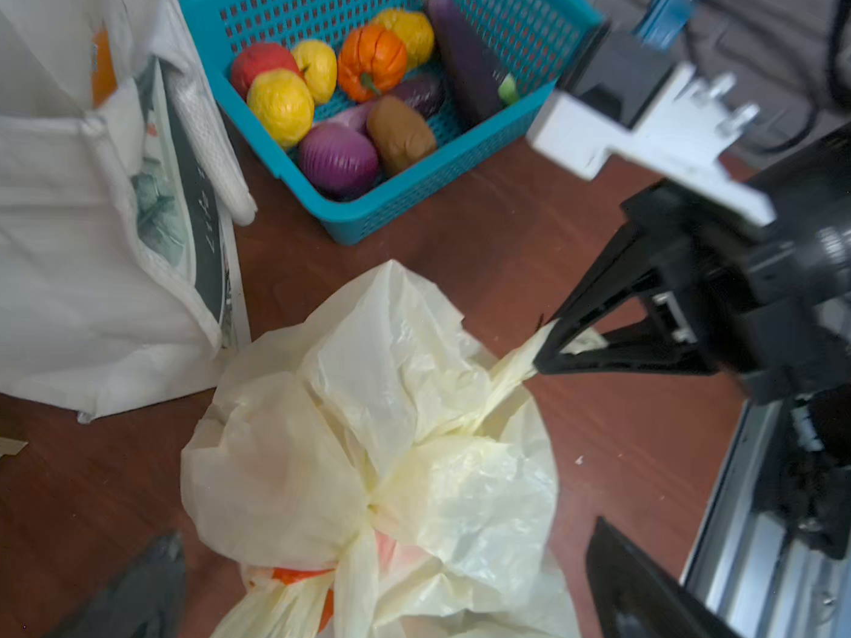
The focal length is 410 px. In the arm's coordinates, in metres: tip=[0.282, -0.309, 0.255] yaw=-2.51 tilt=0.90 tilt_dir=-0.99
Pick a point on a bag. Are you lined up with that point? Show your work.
Bag: pixel (368, 465)
Going straight down, the gripper lands at: (373, 536)
Error right in the picture ≈ -0.002 m
Error up in the picture ≈ 0.025 m
Picture right, in the arm's axes = (cos(yaw), sin(yaw)) = (cos(-2.51), sin(-2.51)) = (-0.807, -0.590)
Picture up, in the arm's axes = (-sin(yaw), cos(yaw)) = (0.590, -0.807)
Move = error right × picture right + error up × picture up = -0.002 × (-0.807, -0.590) + 0.025 × (0.590, -0.807) = (0.016, -0.019) m
Goal = tip + move = (0.282, -0.309) + (0.016, -0.019) = (0.298, -0.328) m
Length of the move = √(0.016² + (-0.019)²) = 0.025 m
Lined up (within 0.02 m)? 0.025 ≥ 0.02, so no
